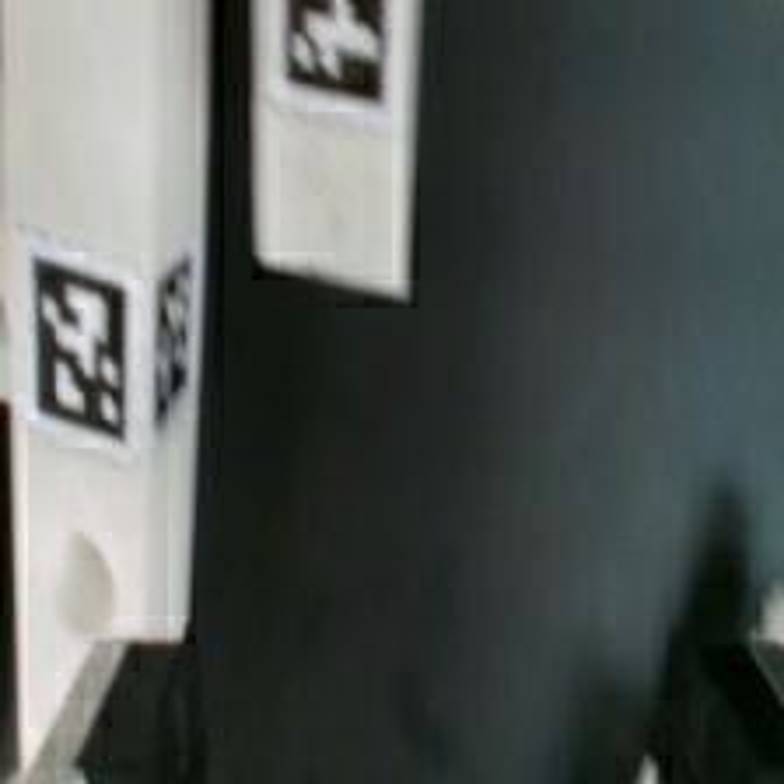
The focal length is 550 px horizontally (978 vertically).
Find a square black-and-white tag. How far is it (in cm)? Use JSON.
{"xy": [337, 47], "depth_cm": 10.7}
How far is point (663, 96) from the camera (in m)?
0.135
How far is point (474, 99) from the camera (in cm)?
13.6
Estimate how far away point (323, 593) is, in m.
0.163
